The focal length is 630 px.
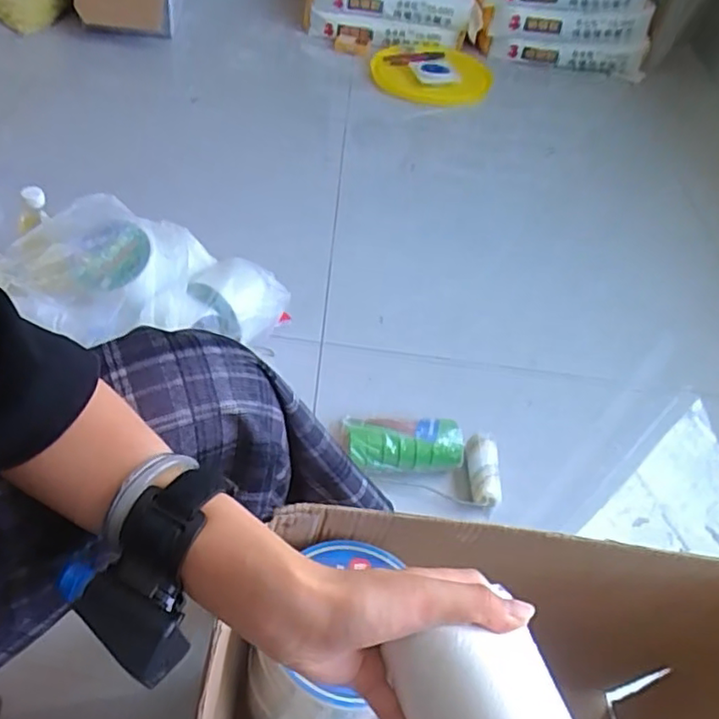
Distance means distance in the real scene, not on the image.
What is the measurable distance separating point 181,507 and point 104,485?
0.133 feet

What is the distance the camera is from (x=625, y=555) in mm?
502

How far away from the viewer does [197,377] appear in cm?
37.4

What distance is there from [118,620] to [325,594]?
10.4cm

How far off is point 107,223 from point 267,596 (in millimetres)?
756

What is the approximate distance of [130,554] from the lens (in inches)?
11.76

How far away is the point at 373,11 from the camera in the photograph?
2.026m

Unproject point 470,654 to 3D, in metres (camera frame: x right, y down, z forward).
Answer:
(0.050, 0.136, 0.287)

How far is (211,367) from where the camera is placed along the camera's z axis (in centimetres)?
38.4

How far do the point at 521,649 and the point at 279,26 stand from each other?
7.457ft

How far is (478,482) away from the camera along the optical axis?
2.909 feet

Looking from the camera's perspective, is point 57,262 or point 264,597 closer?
point 264,597

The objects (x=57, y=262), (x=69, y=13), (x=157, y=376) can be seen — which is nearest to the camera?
(x=157, y=376)

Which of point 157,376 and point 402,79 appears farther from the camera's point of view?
point 402,79

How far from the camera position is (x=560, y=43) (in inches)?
91.12

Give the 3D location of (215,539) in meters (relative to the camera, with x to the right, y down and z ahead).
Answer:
(-0.069, 0.086, 0.287)

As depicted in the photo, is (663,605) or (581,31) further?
(581,31)

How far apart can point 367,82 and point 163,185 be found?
0.679 m

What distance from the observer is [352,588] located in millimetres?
285

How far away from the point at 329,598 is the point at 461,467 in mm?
629

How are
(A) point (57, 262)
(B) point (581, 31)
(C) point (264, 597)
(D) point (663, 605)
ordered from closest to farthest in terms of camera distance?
(C) point (264, 597)
(D) point (663, 605)
(A) point (57, 262)
(B) point (581, 31)

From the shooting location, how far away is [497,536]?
489 mm

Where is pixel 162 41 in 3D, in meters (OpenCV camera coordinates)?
(-0.572, -0.898, 1.815)
